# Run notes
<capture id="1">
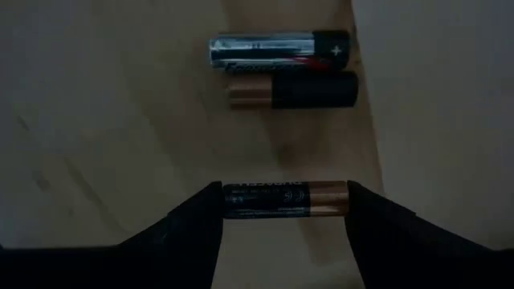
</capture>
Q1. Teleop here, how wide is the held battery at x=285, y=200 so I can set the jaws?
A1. approximately 1.2 centimetres

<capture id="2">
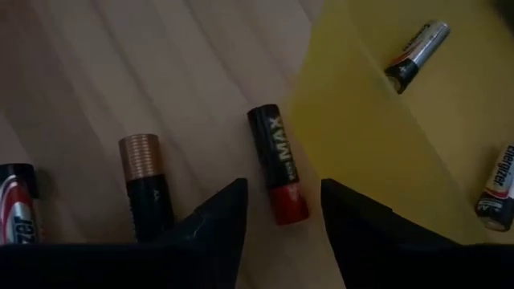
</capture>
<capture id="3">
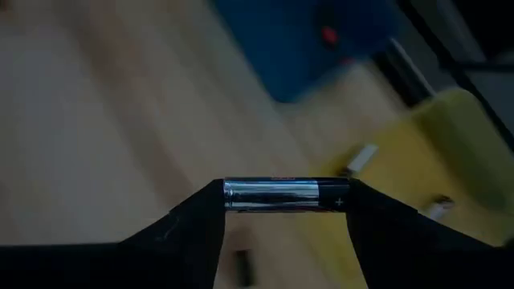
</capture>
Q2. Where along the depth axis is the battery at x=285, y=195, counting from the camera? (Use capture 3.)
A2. approximately 9.1 centimetres

